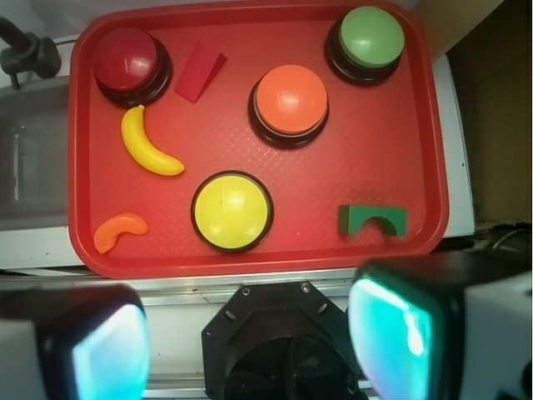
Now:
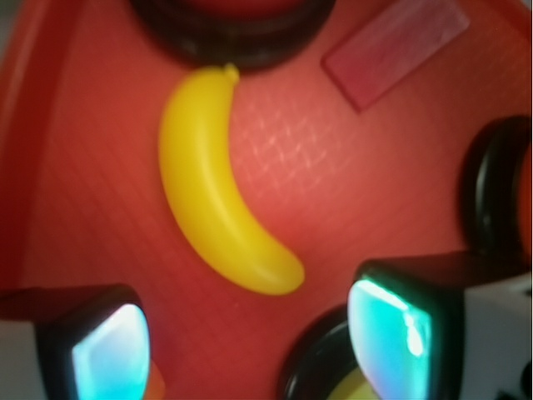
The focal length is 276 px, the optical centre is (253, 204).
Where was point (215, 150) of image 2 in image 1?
[135, 128]
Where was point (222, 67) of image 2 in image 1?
[138, 104]
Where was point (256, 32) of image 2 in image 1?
[143, 90]
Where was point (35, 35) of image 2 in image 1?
[76, 112]
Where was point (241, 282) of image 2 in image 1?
[155, 168]
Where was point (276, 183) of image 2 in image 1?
[167, 137]
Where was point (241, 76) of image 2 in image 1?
[145, 105]
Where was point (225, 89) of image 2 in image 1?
[137, 110]
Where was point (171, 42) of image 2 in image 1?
[119, 102]
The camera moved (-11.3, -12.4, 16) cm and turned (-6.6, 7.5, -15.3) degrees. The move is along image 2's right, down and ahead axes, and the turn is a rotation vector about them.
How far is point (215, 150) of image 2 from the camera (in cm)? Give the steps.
In image 1: (135, 128)
Lens distortion: small
Corrected for the turn = (135, 128) rotated by (6.6, -7.5, 15.3) degrees = (115, 49)
Disparity in y = 49 - 150 = -101 px
Pixels from centre = 49 - 204 = -155 px
Depth = (focal length * move down - pixels from centre * move ahead) / disparity = (276 * (-12.4) - (-155) * 16) / (-101) = (-3422.4 - (-2480)) / (-101) = -942.4 / (-101) = 9.3 cm
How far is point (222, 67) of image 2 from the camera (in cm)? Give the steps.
In image 1: (138, 104)
Lens distortion: small
Corrected for the turn = (138, 104) rotated by (6.6, -7.5, 15.3) degrees = (125, 23)
Disparity in x = 125 - 222 = -97 px
Pixels from centre = 125 - 253 = -128 px
Depth = (focal length * move right - pixels from centre * move ahead) / disparity = (276 * (-11.3) - (-128) * 16) / (-97) = (-3118.8 - (-2048)) / (-97) = -1070.8 / (-97) = 11.0 cm
